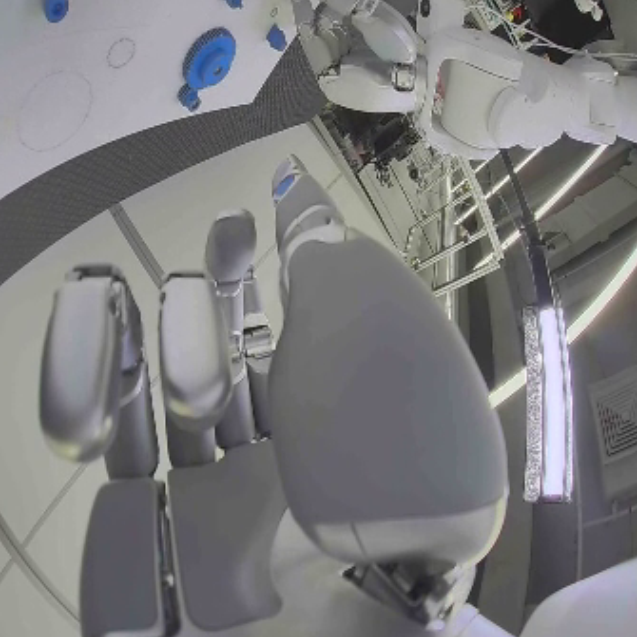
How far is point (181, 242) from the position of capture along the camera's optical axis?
101.7cm

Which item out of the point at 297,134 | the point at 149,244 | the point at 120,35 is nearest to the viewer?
the point at 120,35

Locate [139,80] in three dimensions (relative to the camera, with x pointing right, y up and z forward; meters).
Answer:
(-0.159, 0.168, 0.154)

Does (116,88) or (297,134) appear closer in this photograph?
(116,88)

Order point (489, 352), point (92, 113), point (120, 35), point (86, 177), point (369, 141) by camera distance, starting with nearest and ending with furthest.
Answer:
1. point (120, 35)
2. point (92, 113)
3. point (86, 177)
4. point (369, 141)
5. point (489, 352)

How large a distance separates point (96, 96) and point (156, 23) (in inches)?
2.73

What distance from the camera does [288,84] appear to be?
0.40m

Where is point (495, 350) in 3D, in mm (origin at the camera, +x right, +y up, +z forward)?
(1911, -317, 2440)

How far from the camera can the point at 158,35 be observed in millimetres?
131

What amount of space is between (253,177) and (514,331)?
2.78m

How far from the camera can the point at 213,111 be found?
0.30m

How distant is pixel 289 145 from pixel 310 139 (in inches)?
4.82

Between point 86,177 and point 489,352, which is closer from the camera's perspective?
point 86,177

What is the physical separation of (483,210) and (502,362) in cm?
171.1

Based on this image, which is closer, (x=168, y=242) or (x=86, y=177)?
(x=86, y=177)

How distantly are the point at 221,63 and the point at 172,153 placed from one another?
0.522 ft

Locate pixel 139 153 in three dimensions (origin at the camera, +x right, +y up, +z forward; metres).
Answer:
(-0.221, 0.161, 0.243)

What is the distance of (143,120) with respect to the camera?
20.2 cm

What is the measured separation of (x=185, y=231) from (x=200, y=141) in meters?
0.80

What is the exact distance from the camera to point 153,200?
94.9 cm

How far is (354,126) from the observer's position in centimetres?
176.7

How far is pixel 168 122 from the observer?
0.795 feet

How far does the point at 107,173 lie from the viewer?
0.22 m
